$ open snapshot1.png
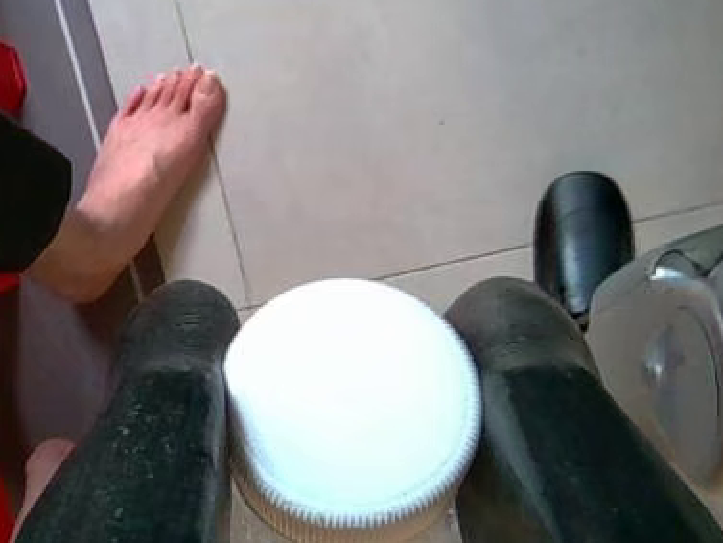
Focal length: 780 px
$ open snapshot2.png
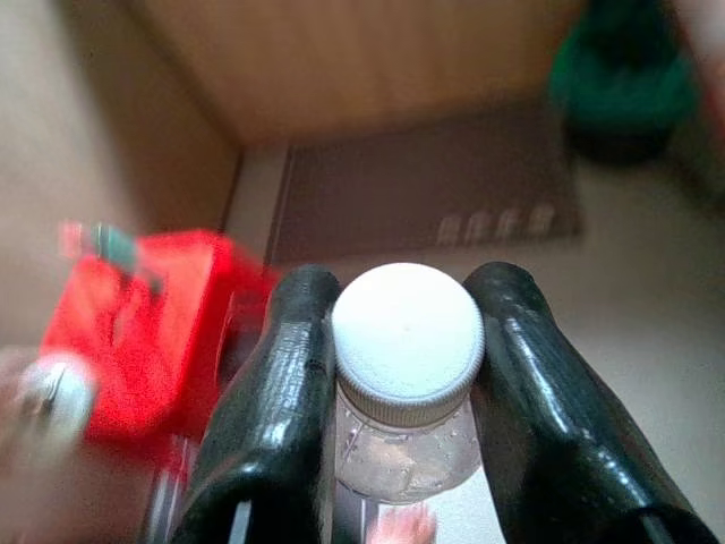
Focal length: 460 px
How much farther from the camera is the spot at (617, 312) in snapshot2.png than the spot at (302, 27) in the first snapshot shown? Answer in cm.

20.1 centimeters

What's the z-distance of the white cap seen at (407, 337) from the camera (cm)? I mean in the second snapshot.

about 8.0 centimeters

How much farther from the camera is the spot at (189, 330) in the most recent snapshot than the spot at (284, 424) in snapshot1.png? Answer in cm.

54.3 centimeters

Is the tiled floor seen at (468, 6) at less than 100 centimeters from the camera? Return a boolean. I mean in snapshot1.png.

true

